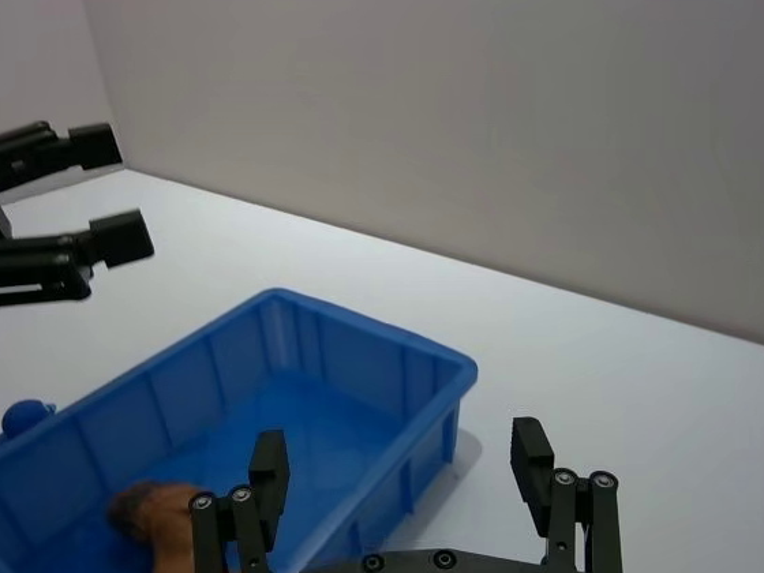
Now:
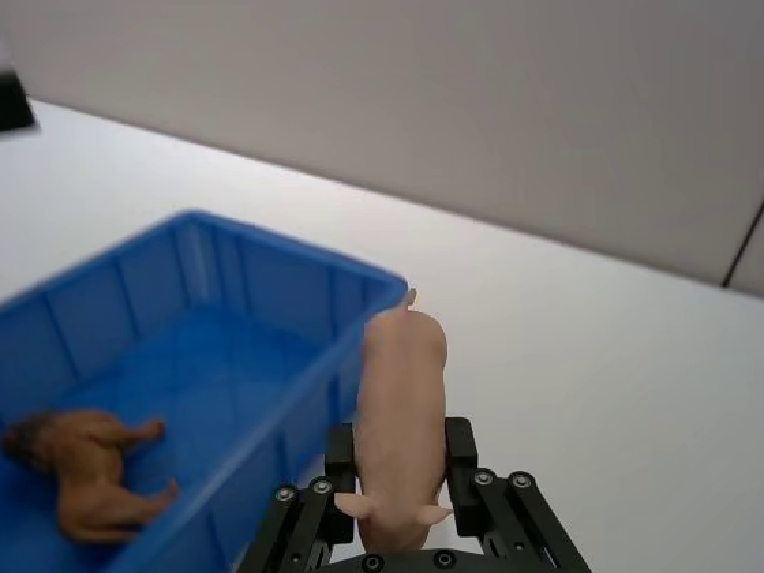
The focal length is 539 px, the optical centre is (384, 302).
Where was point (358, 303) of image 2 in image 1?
[430, 381]
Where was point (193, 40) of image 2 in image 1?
[275, 117]
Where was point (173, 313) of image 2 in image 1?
[256, 383]
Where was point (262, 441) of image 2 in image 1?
[340, 531]
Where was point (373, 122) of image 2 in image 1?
[443, 189]
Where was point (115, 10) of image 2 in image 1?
[207, 92]
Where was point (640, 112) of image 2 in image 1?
[717, 181]
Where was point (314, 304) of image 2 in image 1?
[388, 380]
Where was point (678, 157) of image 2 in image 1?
[761, 225]
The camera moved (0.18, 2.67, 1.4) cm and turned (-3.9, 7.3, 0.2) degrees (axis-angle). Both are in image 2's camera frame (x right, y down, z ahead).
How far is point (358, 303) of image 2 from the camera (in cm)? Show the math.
Same point in image 1: (430, 381)
Lens distortion: small
Without the rotation = (430, 381) rotated by (3.9, -7.3, -0.2) degrees = (361, 344)
Shift in y = 344 − 303 = 41 px
Pixels from centre = 344 − 302 = 42 px
Depth = (focal length × move down − pixels from centre × move ahead) / shift = (539 × 2.67 − 42 × 1.4) / 41 = (1439.13 − 58.8) / 41 = 1380.33 / 41 = 33.7 cm
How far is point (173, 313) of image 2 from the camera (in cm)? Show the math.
Same point in image 1: (256, 383)
Lens distortion: small
Without the rotation = (256, 383) rotated by (3.9, -7.3, -0.2) degrees = (182, 349)
Shift in y = 349 − 313 = 36 px
Pixels from centre = 349 − 302 = 47 px
Depth = (focal length × move down − pixels from centre × move ahead) / shift = (539 × 2.67 − 47 × 1.4) / 36 = (1439.13 − 65.8) / 36 = 1373.33 / 36 = 38.1 cm
